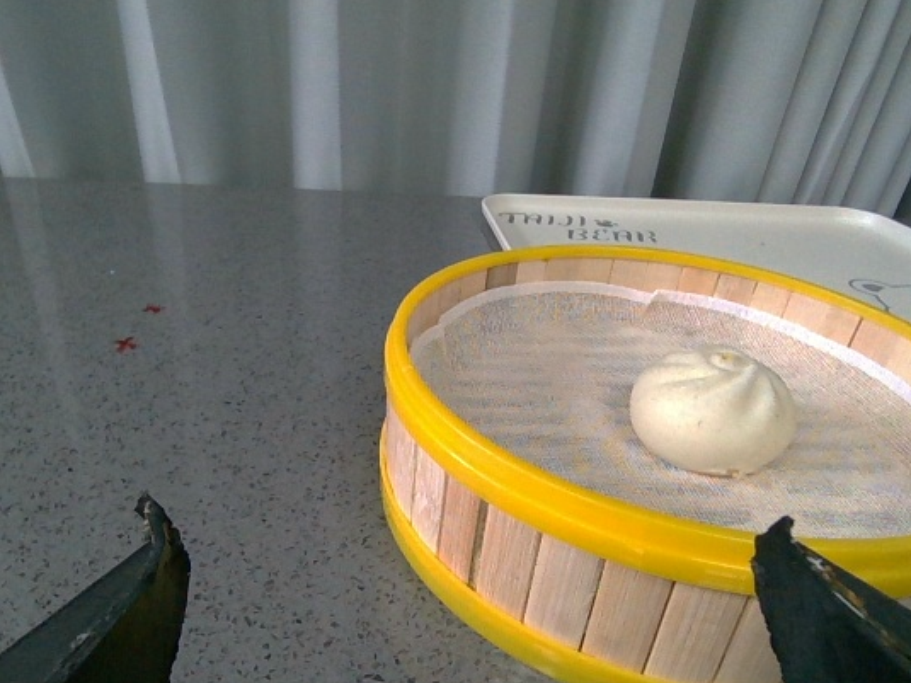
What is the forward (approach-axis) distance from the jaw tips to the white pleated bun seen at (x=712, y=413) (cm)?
13.1 centimetres from the fingertips.
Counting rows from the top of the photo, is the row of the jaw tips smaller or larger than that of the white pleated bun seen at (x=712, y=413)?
The row number is larger for the jaw tips.
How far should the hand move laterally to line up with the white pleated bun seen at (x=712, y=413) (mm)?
That's 101 millimetres to the right.
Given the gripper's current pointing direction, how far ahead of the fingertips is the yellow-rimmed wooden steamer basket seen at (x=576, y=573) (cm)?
6.1 centimetres more.
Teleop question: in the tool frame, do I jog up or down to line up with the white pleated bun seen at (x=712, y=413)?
In the gripper's own frame, the vertical direction toward the white pleated bun seen at (x=712, y=413) is down.
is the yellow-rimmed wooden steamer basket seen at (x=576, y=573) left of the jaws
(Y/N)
N
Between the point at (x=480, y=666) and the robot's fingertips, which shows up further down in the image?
The point at (x=480, y=666) is further down in the image.
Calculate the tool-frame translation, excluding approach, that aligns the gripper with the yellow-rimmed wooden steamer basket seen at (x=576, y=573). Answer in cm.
The gripper should go 3.8 centimetres to the right and 6.1 centimetres down.
